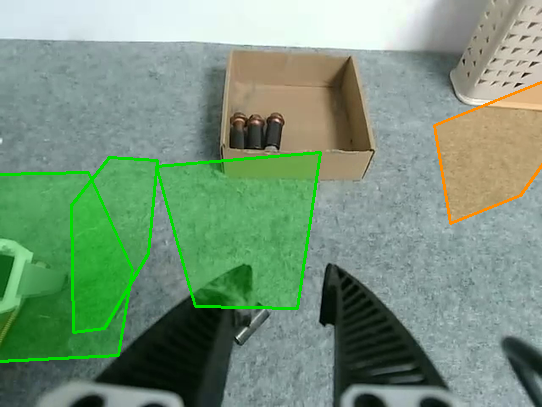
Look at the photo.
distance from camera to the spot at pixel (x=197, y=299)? Roughly 10.8 cm.
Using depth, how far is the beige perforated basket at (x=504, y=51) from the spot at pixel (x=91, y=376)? Roughly 55.3 cm.
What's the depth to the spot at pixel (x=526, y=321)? Roughly 34.6 cm.
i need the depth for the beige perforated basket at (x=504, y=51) Roughly 47.0 cm.
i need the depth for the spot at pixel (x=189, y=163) Roughly 40.5 cm.
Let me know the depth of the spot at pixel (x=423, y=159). Roughly 44.6 cm.
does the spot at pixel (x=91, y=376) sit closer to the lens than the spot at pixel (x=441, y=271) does Yes.
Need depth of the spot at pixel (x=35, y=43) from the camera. Roughly 48.8 cm.
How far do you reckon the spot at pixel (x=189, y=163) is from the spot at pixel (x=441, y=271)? Roughly 27.6 cm.
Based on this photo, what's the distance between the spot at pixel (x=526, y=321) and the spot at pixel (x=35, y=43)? Roughly 63.6 cm.
